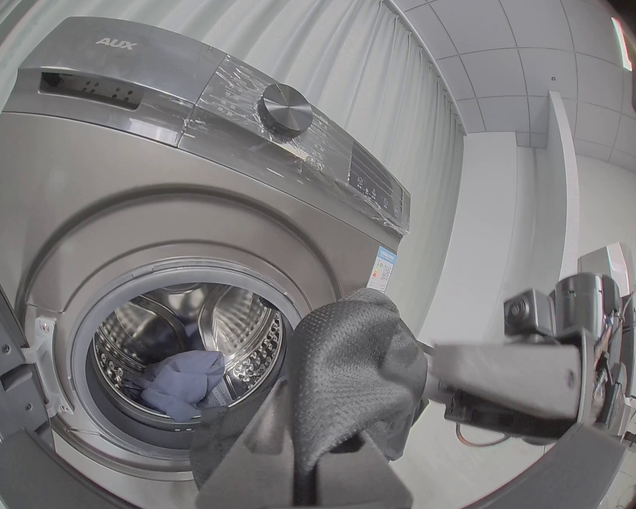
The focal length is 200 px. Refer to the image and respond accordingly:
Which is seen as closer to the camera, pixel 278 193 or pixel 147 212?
pixel 147 212

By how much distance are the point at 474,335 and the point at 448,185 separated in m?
1.66

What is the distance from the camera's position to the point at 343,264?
0.29 m

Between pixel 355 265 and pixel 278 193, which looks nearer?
pixel 278 193

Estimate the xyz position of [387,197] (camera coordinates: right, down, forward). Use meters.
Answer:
(0.113, -0.092, 0.315)

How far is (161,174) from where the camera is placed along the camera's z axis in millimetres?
135

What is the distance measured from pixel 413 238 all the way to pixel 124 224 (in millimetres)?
1742

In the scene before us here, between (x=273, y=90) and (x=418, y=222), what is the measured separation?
5.492 ft

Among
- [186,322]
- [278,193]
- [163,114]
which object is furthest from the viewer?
[186,322]

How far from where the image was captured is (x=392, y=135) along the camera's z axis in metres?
1.19

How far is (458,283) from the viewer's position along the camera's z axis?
81.79 inches

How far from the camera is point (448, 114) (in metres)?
1.85

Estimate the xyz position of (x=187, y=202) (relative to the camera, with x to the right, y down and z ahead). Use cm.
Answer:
(-11.9, -5.1, 16.3)

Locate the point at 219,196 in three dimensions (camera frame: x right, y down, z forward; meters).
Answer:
(-0.093, -0.057, 0.177)

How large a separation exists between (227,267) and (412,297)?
1.97m

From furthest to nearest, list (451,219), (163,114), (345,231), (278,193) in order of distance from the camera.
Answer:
(451,219)
(345,231)
(278,193)
(163,114)

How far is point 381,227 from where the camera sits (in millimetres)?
324

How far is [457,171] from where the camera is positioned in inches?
85.22

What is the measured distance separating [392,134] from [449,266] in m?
1.72

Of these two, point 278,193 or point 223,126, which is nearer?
point 223,126

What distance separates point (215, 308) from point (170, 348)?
17.6cm

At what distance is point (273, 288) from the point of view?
0.23 metres

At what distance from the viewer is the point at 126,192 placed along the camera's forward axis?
120 mm
